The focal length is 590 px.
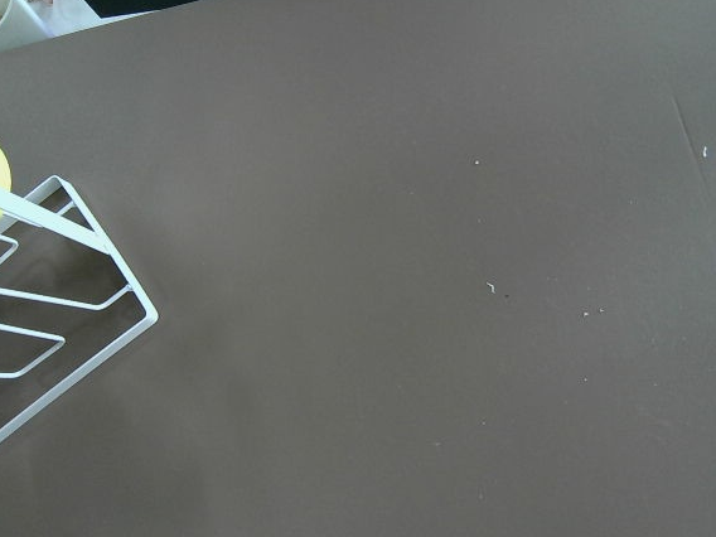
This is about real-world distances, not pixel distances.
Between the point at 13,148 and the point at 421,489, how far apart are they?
1.283 feet

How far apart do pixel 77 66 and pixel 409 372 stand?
347 millimetres

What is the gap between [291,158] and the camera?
42.1 cm

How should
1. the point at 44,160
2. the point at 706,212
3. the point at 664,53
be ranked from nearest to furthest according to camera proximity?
the point at 706,212 < the point at 664,53 < the point at 44,160

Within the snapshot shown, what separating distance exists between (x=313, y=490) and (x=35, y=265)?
10.07 inches

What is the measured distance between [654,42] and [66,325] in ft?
1.490

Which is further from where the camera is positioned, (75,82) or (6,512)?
(75,82)

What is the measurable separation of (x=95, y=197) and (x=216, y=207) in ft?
0.307

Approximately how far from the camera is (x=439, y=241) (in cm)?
39.3

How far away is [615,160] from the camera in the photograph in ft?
1.270

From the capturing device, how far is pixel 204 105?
44.0cm

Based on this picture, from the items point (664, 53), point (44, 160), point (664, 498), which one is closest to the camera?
point (664, 498)

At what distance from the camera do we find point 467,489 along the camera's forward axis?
356mm

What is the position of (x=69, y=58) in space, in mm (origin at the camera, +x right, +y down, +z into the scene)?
(-224, -164, 466)

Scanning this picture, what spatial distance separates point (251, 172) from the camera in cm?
42.3

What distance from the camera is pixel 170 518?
1.241 ft

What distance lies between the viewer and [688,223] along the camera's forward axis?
371mm

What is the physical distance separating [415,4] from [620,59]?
151 mm

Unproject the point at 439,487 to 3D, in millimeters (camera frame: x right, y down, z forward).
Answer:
(50, 135, 359)

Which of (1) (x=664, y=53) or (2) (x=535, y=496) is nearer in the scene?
(2) (x=535, y=496)

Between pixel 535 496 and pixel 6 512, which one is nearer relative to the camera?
pixel 535 496

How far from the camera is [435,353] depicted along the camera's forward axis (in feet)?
1.237

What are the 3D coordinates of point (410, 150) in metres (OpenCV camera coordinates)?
(0.037, -0.082, 0.410)
